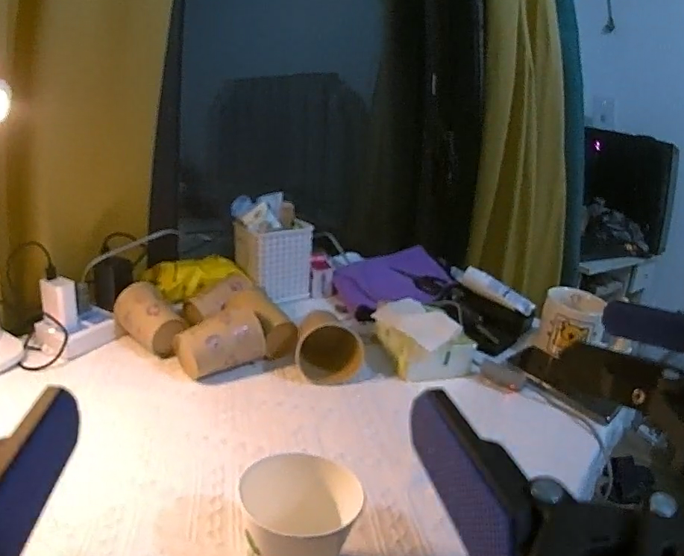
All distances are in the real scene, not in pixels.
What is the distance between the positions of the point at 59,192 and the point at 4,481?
0.52 metres

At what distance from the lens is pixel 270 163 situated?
0.88m

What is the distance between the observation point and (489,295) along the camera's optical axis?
0.67 meters

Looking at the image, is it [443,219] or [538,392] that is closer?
[538,392]

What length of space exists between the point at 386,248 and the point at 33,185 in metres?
1.03

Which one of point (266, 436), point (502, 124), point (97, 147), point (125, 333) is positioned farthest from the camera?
point (502, 124)

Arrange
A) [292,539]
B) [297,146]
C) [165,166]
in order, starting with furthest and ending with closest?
[297,146]
[165,166]
[292,539]

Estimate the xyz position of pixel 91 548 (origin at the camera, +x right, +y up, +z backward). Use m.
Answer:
(-0.160, -0.189, -0.237)

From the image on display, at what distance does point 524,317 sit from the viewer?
64.0 cm

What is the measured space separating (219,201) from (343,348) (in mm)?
407

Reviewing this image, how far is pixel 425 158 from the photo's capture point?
120.5 cm

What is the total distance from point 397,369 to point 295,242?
10.30 inches

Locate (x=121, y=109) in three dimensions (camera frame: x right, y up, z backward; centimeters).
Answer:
(-27.2, 21.9, -50.4)

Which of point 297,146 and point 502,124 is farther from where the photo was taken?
point 502,124

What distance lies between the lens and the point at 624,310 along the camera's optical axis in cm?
21.1

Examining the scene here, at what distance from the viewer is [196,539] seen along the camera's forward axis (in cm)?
27.3

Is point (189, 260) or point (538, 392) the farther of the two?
point (189, 260)

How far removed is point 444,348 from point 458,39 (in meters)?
0.99

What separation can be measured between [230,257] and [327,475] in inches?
21.03

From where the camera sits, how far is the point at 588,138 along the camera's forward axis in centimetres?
176.2

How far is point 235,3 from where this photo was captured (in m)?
0.70

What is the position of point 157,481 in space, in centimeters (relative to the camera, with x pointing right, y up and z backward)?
(-14.1, -16.6, -31.9)

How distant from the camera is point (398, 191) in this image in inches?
51.31
